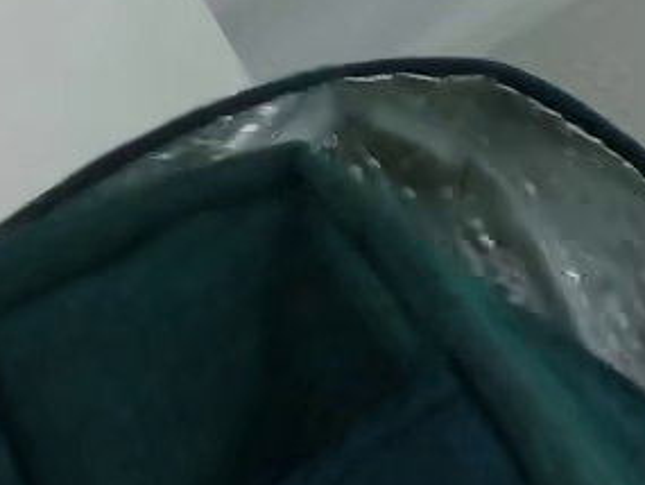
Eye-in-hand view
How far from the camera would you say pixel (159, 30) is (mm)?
739 millimeters
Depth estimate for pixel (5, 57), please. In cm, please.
56.4 centimeters
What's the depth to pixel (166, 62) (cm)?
72.4 centimeters
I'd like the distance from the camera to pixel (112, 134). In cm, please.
61.6 centimeters
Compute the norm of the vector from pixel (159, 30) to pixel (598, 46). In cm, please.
82.6 centimeters
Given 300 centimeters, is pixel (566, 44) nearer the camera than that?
yes
